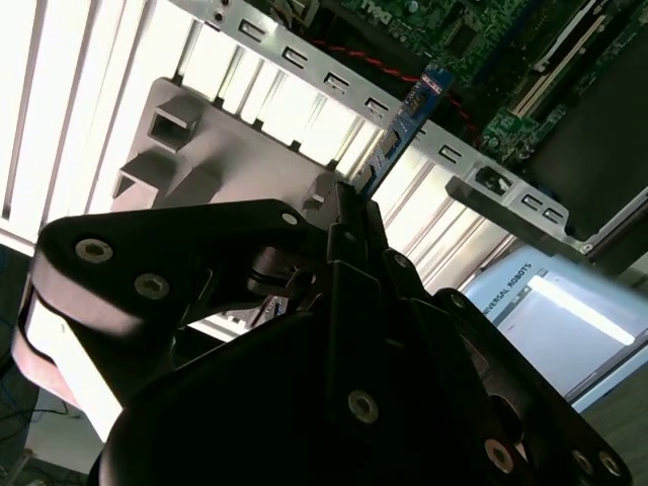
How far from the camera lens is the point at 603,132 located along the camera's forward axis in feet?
0.94

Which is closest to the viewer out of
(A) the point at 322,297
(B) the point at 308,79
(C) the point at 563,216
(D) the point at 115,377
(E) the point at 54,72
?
(D) the point at 115,377

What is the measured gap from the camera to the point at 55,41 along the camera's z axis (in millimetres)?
341

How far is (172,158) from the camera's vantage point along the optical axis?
38.4cm

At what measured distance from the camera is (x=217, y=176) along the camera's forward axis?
1.286 feet

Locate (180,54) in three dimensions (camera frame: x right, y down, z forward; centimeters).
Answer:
(-12.2, -15.9, 34.1)

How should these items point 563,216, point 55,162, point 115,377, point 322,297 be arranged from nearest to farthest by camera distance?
point 115,377, point 322,297, point 563,216, point 55,162

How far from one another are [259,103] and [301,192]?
3.60 inches

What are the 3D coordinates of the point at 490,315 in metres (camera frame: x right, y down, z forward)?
(0.179, 0.081, 0.427)

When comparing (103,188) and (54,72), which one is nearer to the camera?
(54,72)

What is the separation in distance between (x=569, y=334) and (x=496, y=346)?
1.359 feet

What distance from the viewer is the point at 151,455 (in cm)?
5.3

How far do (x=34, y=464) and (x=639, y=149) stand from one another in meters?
2.77

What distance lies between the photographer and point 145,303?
0.07 metres

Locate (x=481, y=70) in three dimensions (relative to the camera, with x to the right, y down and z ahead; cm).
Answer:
(12.8, -13.7, 32.2)

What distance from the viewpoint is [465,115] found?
12.07 inches

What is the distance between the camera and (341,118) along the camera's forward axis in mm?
363

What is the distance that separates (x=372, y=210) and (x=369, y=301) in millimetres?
67

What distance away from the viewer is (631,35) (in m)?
0.30

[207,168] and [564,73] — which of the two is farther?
[207,168]

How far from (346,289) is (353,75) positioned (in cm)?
12.6

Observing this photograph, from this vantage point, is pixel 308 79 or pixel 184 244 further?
pixel 308 79
